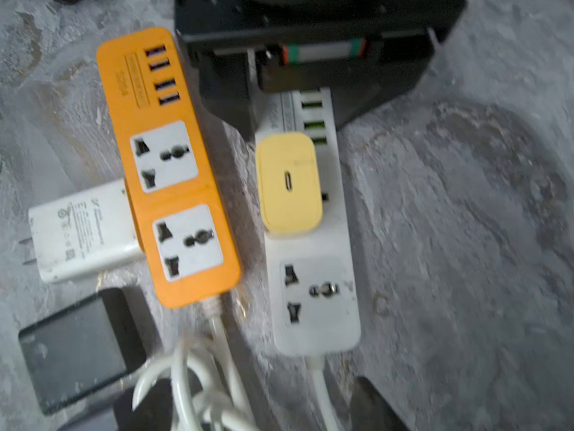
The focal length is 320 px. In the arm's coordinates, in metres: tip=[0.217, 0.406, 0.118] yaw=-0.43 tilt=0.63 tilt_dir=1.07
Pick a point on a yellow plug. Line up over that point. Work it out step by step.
Yellow plug: at (289, 186)
Going straight down, the gripper lands at: (259, 334)
Offset right in the image ≈ 0.011 m
Offset up in the image ≈ 0.072 m
Image right, in the arm's axes = (cos(yaw), sin(yaw)) = (cos(-0.43), sin(-0.43)) = (0.909, -0.417)
Image up, in the arm's axes = (-sin(yaw), cos(yaw)) = (0.417, 0.909)
Move = offset right × image right + offset up × image up = 0.011 × (0.909, -0.417) + 0.072 × (0.417, 0.909) = (0.040, 0.061) m
Goal = tip + move = (0.217, 0.406) + (0.040, 0.061) = (0.257, 0.467) m
Length of the move = √(0.040² + 0.061²) = 0.073 m
Lined up to begin with (within 0.02 m)? 0.073 ≥ 0.02, so no
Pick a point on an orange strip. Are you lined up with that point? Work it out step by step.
Orange strip: at (169, 162)
Going straight down, the gripper lands at: (259, 334)
Offset right in the image ≈ -0.055 m
Offset up in the image ≈ 0.097 m
Image right, in the arm's axes = (cos(yaw), sin(yaw)) = (cos(-0.43), sin(-0.43)) = (0.909, -0.417)
Image up, in the arm's axes = (-sin(yaw), cos(yaw)) = (0.417, 0.909)
Move = offset right × image right + offset up × image up = -0.055 × (0.909, -0.417) + 0.097 × (0.417, 0.909) = (-0.010, 0.111) m
Goal = tip + move = (0.217, 0.406) + (-0.010, 0.111) = (0.207, 0.517) m
Length of the move = √((-0.010)² + 0.111²) = 0.111 m
Lined up (within 0.02 m)? 0.111 ≥ 0.02, so no
